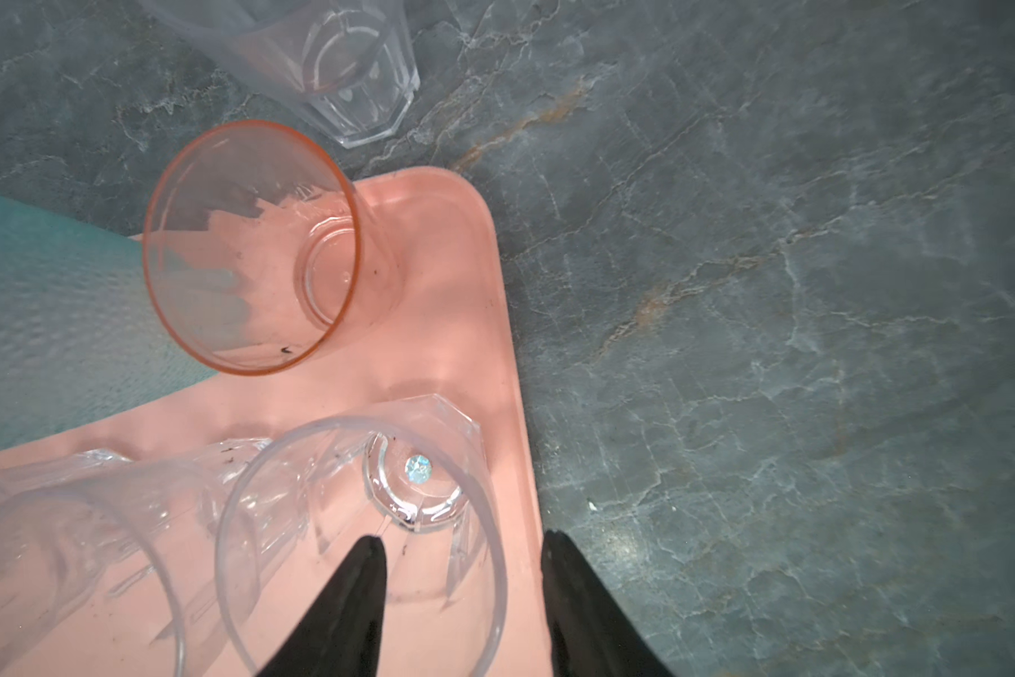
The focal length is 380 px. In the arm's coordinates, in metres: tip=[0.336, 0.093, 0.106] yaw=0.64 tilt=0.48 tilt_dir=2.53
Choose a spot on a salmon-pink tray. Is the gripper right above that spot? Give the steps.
Salmon-pink tray: pixel (441, 348)
Going straight down, the gripper lands at: (487, 443)
Offset right in the image ≈ -0.023 m
Offset up in the image ≈ 0.043 m
Image right, in the arm's axes = (cos(yaw), sin(yaw)) = (cos(0.64), sin(0.64)) = (0.802, 0.597)
Image up, in the arm's axes = (-sin(yaw), cos(yaw)) = (-0.597, 0.802)
Move = offset right × image right + offset up × image up = -0.023 × (0.802, 0.597) + 0.043 × (-0.597, 0.802) = (-0.044, 0.021) m
Target = tip + move = (0.336, 0.093) + (-0.044, 0.021) = (0.292, 0.114) m
Distance to move = √((-0.044)² + 0.021²) = 0.049 m
Lined up (within 0.02 m)? 0.049 ≥ 0.02, so no
